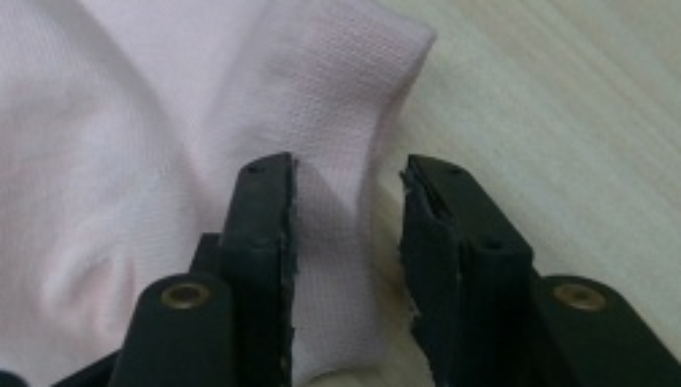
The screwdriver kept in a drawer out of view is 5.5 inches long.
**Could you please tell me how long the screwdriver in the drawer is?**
The screwdriver in the drawer is 5.5 inches long.

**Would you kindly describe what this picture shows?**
A black two-fingered gripper is positioned over the edge of a pale pink knitted fabric item lying on a light, wood-grained surface.

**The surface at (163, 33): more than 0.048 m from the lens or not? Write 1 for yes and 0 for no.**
1

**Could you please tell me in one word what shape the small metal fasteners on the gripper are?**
Round

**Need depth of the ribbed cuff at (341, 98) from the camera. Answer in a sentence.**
Relative to the camera, the ribbed cuff at (341, 98) sits at a depth of 0.095 m.

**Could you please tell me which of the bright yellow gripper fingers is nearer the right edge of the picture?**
Neither gripper finger is bright yellow, as both of them are black.

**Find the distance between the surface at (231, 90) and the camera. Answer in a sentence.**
The picture puts the surface at (231, 90) at a depth of 0.097 m.

